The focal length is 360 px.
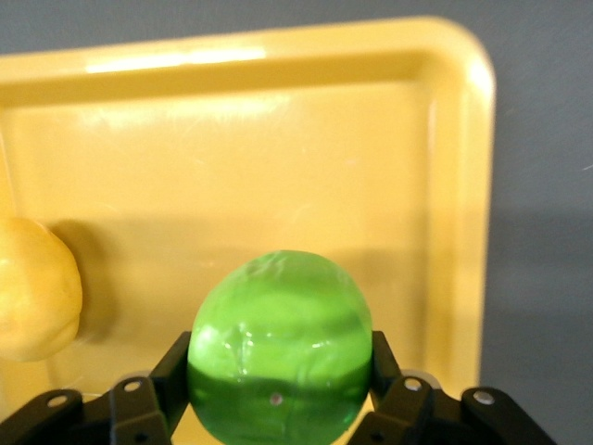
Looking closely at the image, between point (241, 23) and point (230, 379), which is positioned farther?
point (241, 23)

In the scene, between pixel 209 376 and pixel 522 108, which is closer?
pixel 209 376

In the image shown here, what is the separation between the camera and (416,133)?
0.671 feet

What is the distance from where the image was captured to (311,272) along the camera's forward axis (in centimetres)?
13.4

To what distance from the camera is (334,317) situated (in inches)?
4.86

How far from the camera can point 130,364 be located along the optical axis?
262mm

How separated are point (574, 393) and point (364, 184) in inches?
7.37

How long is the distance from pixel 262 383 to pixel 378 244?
0.126 m

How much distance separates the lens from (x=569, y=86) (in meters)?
0.192

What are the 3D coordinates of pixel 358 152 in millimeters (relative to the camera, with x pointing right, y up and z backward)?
(35, 42, -211)

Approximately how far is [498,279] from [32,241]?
27.7cm

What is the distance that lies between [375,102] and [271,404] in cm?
16.5

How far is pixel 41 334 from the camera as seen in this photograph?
20.8cm

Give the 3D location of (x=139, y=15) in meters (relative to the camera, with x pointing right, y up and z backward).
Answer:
(-0.096, 0.126, -0.214)

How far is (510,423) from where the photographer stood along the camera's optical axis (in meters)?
0.091

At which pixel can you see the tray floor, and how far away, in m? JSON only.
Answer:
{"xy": [278, 139], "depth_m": 0.217}

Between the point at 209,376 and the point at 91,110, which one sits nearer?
the point at 209,376

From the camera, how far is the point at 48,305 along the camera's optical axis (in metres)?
0.207
